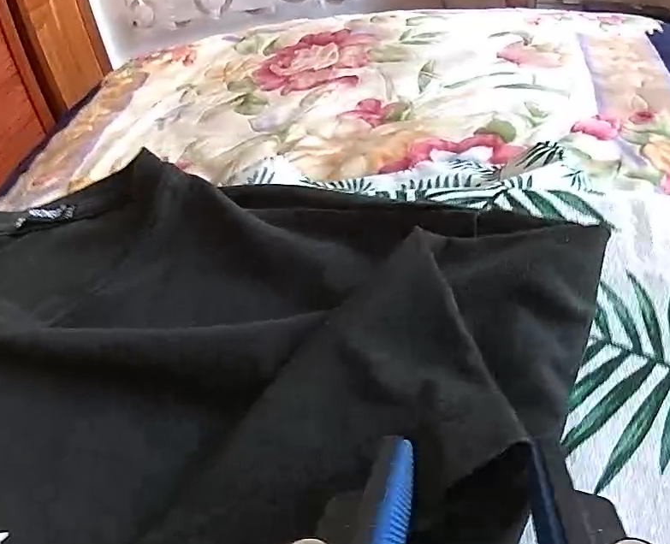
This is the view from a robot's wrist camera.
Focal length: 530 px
### Going by depth from the camera, is the point at 91,245 the nearer one relative to the point at 152,426? Reply YES or NO.
NO

### Checking: how far is the point at 268,254 from my camera right now? (Unit: millimeters)
220 millimetres

### Given the point at 410,18 and the point at 643,410, return the one closer to the camera.
the point at 643,410

### Ranking the point at 582,451 and the point at 271,56 by distance from the camera, which comes out farther?
the point at 271,56

